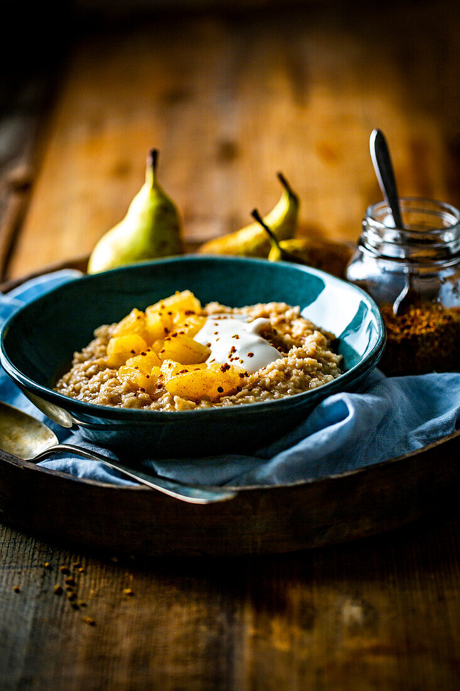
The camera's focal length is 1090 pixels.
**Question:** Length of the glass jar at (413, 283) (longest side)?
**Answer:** 9.7 centimetres.

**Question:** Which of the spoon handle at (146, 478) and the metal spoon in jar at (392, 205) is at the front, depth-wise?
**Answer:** The spoon handle.

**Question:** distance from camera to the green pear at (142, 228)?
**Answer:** 70.0 centimetres.

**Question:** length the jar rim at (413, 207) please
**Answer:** 5.6 centimetres.

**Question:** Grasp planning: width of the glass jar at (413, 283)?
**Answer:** 6.2 centimetres.

